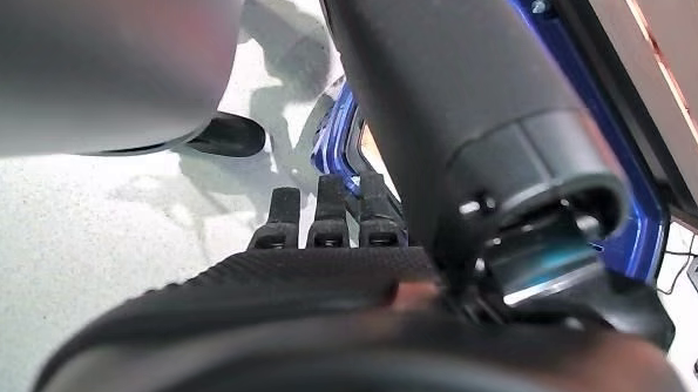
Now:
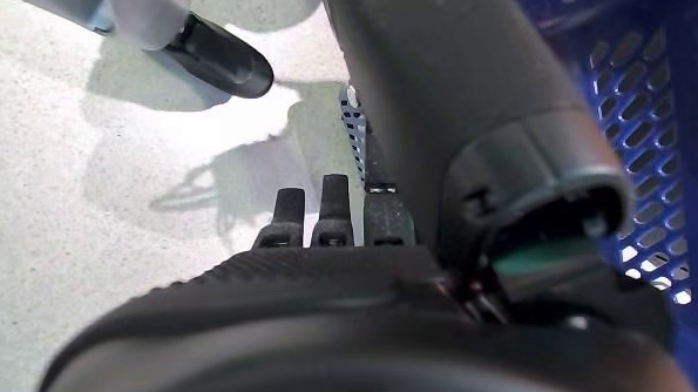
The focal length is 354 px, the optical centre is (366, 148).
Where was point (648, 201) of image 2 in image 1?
hidden
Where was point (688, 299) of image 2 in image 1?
hidden
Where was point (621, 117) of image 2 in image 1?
hidden
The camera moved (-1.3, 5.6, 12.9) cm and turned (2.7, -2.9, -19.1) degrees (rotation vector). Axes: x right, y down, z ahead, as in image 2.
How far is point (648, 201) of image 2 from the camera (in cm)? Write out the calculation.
In image 1: hidden, so can't triangulate
Depth ≈ 33.6 cm
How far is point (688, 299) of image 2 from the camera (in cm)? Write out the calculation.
In image 1: hidden, so can't triangulate
Depth ≈ 33.6 cm
